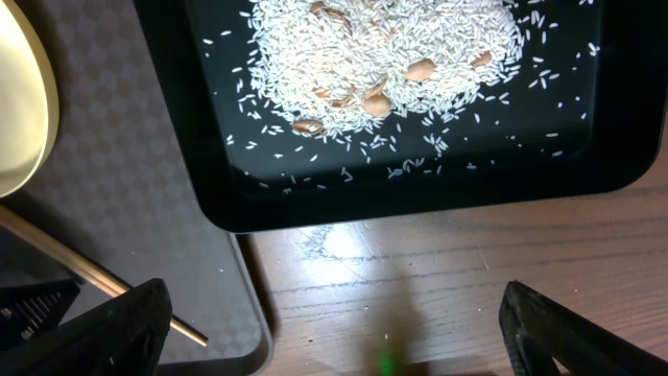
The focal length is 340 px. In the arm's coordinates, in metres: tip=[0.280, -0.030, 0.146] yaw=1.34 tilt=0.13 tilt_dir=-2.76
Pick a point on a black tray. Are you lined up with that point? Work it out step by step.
Black tray: pixel (609, 142)
Going straight down, the gripper lands at: (348, 166)
Offset right in the image ≈ 0.162 m
Offset up in the image ≈ 0.023 m
Image right, in the arm's axes = (cos(yaw), sin(yaw)) = (cos(1.34), sin(1.34)) = (0.229, 0.973)
Image up, in the arm's axes = (-sin(yaw), cos(yaw)) = (-0.973, 0.229)
Move = offset right × image right + offset up × image up = 0.162 × (0.229, 0.973) + 0.023 × (-0.973, 0.229) = (0.015, 0.163) m
New position = tip + move = (0.280, -0.030) + (0.015, 0.163) = (0.295, 0.133) m
Length of the move = √(0.015² + 0.163²) = 0.164 m
Lined up (within 0.02 m)? 0.164 ≥ 0.02, so no
